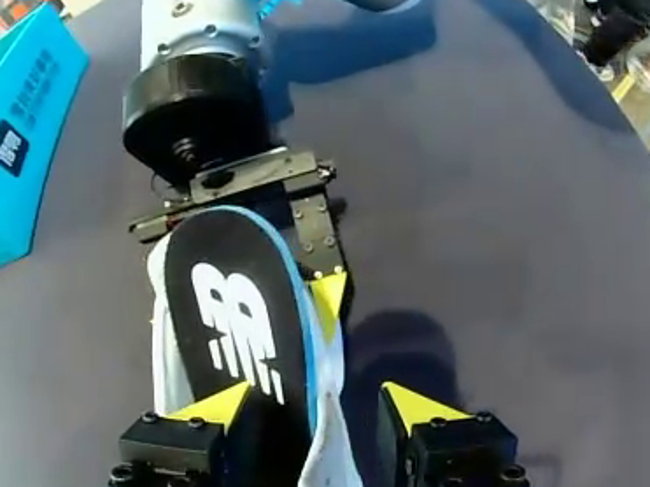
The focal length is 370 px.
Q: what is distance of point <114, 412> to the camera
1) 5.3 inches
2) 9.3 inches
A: 2)
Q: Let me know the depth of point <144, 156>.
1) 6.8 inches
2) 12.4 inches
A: 1)
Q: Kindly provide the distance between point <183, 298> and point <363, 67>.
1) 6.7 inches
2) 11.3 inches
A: 2)
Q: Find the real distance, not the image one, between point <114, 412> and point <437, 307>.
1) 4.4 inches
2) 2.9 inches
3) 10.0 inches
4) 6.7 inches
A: 3)
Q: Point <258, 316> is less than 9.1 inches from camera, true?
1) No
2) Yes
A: 2)
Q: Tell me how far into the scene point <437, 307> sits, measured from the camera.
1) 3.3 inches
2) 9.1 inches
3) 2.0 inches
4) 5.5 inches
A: 2)
